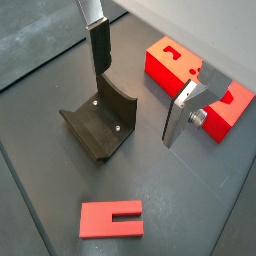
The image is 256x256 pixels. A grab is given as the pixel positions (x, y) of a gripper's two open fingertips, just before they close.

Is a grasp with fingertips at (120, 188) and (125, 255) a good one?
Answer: Yes

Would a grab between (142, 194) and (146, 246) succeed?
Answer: No

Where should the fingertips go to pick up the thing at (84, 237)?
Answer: [[112, 195], [112, 248]]

